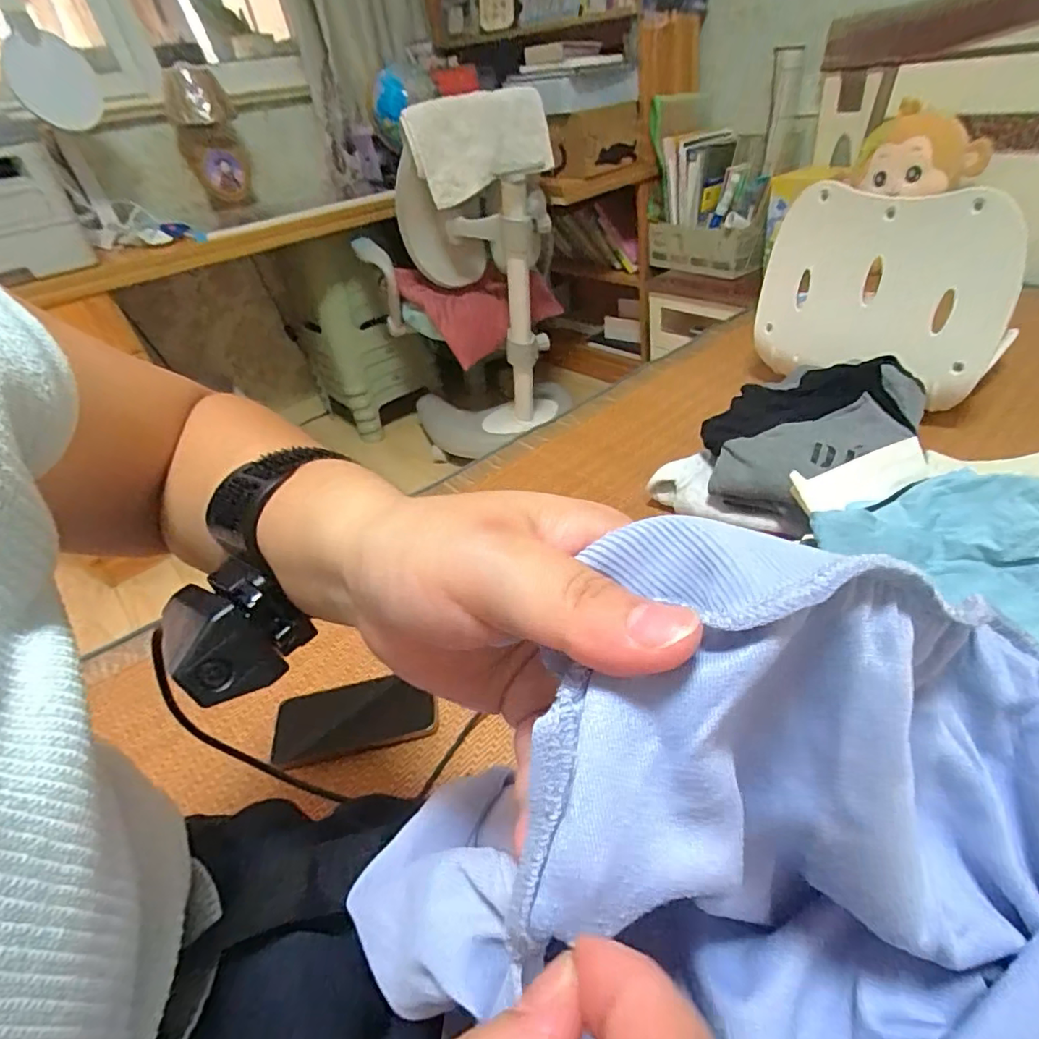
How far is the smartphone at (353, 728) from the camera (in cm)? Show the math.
Edges: (271, 744), (436, 704)
True size parallel to the image plane ≈ 17.2 cm
Apparent size = √((436 − 271)² + (744 − 704)²) = 170 px
Focal length ≈ 570 px
Depth = focal length × true size / apparent size = 570 × 17.2 / 170 = 57.7 cm
